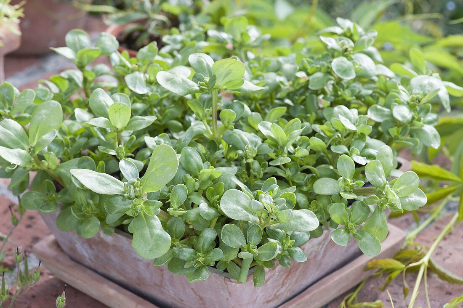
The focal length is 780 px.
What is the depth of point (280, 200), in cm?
48.7
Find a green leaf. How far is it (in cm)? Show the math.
Location: (98, 181)
Endpoints: (69, 171), (125, 191)
Size in the image = sqrt((125 - 69)^2 + (191 - 171)^2) = 59 px
Physical size: about 3.5 cm
Depth = focal length * physical size / size in the image = 780 * 3.5 / 59 = 46.3 cm
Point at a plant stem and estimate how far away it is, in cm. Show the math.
Location: (214, 112)
Endpoints: (214, 88), (214, 138)
Size in the image = 138 - 88 = 50 px
Physical size: about 3.4 cm
Depth = focal length * physical size / size in the image = 780 * 3.4 / 50 = 53.0 cm
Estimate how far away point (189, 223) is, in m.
0.517
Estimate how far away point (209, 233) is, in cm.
50.3
